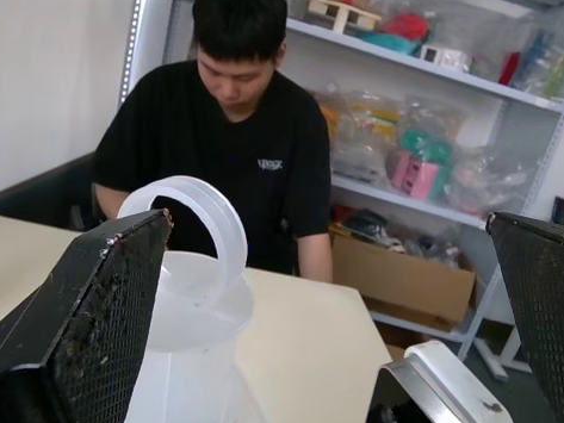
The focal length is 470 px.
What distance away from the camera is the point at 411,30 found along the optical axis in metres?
1.601

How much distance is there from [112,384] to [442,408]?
0.134 m

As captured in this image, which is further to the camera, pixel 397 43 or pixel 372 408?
pixel 397 43

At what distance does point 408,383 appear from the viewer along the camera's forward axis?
180 mm

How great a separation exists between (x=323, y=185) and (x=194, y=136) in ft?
0.976

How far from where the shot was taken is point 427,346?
0.195m

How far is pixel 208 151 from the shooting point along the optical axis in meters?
0.992

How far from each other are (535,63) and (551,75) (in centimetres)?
6.8

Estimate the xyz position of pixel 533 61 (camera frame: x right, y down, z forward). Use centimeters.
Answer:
(90.1, -53.9, 163.7)

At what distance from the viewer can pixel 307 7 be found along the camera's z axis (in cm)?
152.7

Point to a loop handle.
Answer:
[230, 238]

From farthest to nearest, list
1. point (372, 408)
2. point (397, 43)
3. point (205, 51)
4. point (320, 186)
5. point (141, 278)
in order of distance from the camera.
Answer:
point (397, 43) > point (320, 186) > point (205, 51) > point (372, 408) > point (141, 278)

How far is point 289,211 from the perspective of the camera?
106.5 cm

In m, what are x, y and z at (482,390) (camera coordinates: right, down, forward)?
(0.073, 0.066, 0.174)

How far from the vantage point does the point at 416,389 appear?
0.177 m

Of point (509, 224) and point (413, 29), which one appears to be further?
point (413, 29)

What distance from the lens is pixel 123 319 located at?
7.7cm

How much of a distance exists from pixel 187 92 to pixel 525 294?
938 mm

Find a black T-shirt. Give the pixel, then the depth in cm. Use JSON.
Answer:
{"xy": [219, 141], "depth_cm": 98.6}
